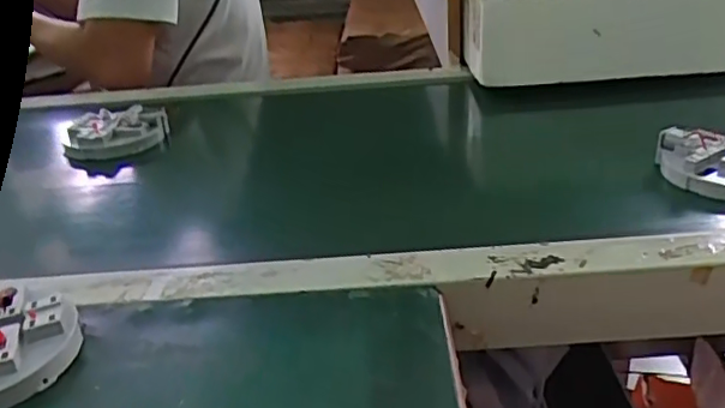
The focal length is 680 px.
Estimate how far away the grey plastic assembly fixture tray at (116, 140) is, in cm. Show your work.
Edge pixels: (72, 166), (162, 106)
Actual size ~ 11.5 cm
Apparent size = sqrt((162 - 72)**2 + (166 - 106)**2) = 108 px
Depth = focal length * actual size / apparent size = 680 * 11.5 / 108 = 72.4 cm
